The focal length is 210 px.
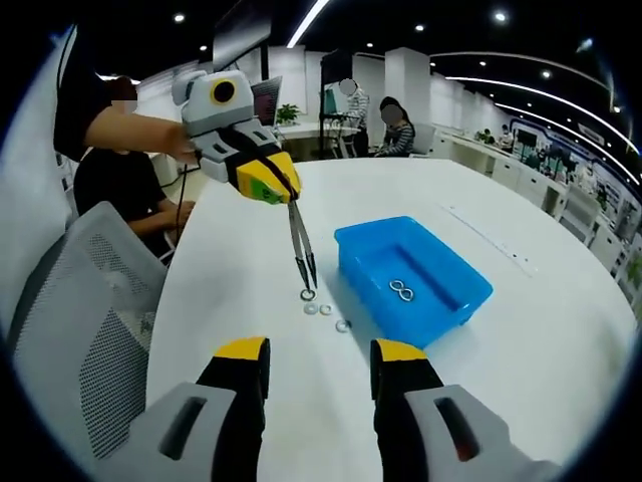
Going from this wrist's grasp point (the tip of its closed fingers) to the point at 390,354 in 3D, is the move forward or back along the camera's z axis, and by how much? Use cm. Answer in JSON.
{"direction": "back", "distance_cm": 3.9}

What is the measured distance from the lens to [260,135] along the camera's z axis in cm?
19.0

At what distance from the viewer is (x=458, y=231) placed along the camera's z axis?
357 mm

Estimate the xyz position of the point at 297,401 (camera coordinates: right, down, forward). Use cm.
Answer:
(-2.1, 13.2, 14.4)

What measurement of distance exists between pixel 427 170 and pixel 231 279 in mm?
781

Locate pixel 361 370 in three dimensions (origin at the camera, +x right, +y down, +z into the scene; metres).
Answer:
(0.036, 0.114, 0.168)

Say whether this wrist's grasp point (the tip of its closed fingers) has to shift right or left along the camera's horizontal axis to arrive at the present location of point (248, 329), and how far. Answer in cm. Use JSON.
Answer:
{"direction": "left", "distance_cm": 8.3}

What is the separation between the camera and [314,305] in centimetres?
23.3

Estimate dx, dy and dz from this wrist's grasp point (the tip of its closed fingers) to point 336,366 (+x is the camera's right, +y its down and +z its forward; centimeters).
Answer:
(0.9, 4.9, 4.7)

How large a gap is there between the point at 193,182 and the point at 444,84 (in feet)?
19.409

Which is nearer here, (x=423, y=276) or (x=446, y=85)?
(x=423, y=276)

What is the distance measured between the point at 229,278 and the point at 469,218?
0.502 m

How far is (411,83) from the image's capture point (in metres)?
2.955

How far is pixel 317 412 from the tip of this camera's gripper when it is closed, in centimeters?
7.7

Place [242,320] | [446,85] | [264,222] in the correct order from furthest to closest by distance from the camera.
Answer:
[446,85]
[264,222]
[242,320]

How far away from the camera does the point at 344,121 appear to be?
2013mm

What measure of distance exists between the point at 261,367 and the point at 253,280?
19.4 cm

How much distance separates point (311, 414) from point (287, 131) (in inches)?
96.85

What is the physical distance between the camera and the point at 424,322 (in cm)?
20.3

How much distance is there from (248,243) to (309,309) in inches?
6.62

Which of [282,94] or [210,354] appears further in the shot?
[282,94]

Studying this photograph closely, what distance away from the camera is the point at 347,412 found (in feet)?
0.443

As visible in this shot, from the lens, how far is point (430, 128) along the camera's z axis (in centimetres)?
178.9

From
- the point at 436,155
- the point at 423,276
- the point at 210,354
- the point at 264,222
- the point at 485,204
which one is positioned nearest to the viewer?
the point at 210,354

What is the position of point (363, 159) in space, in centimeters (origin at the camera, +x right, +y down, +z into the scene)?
(16.8, -35.2, 80.6)

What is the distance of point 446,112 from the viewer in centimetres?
375.4

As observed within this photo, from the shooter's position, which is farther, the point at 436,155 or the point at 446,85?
the point at 446,85
